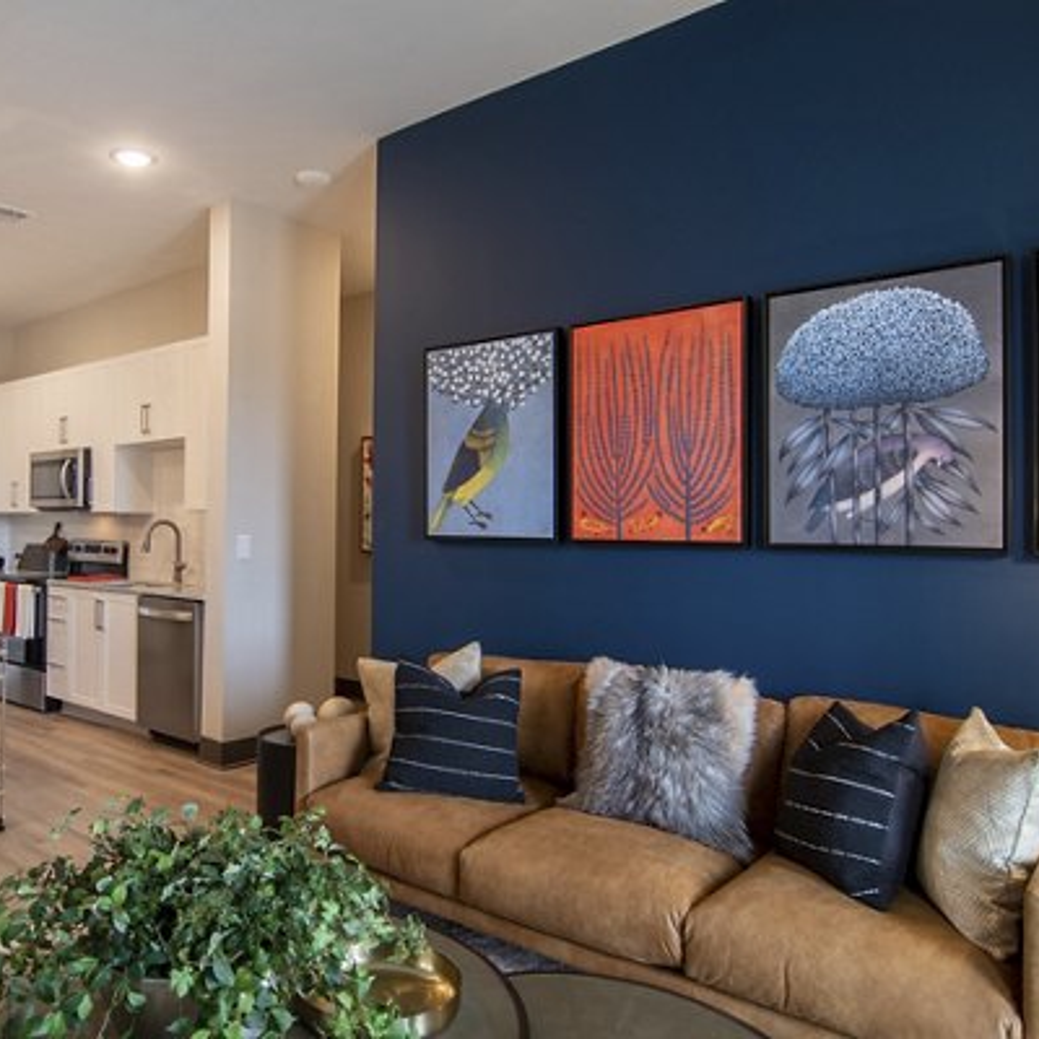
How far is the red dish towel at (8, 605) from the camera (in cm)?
653.9
